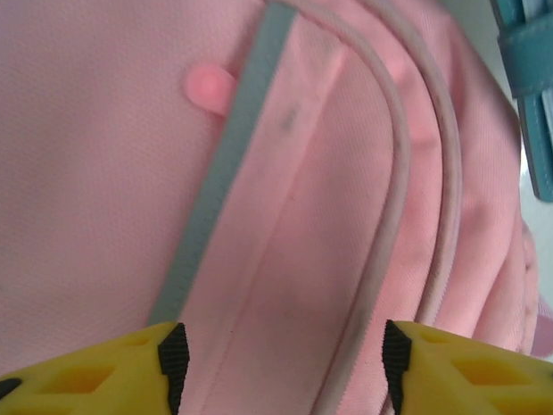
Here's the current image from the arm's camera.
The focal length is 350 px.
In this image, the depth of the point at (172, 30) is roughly 10.9 cm.
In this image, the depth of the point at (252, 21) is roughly 10.9 cm.
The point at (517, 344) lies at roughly 12.9 cm from the camera.
